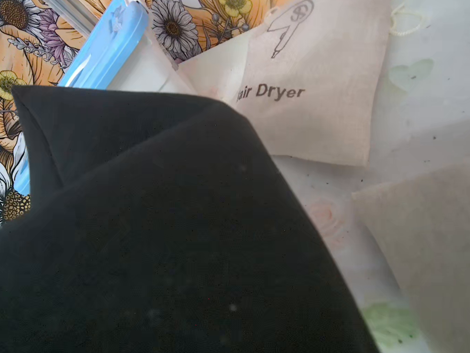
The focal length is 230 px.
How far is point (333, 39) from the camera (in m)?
0.229
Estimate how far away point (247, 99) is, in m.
0.255
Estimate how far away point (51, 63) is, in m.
0.540
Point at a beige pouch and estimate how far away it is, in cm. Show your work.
Location: (318, 45)
Opposite edges: (248, 50), (379, 72)
Size in pixels = √((379 - 248)² + (72 - 50)²) = 133 px
Physical size ≈ 13.4 cm
Depth = focal length × physical size / size in pixels = 230 × 13.4 / 133 = 23.2 cm
